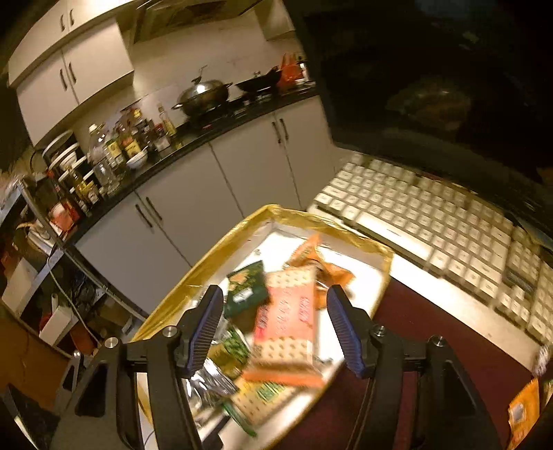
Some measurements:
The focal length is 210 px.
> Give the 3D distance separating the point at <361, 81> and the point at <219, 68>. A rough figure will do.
It comes to 137 centimetres.
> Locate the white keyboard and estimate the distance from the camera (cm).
<432, 222>, 21 centimetres
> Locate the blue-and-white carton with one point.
I don't see a blue-and-white carton.
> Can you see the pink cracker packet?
Yes.
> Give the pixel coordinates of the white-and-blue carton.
This image doesn't seem to have a white-and-blue carton in it.
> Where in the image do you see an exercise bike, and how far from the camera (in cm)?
This image doesn't seem to have an exercise bike in it.
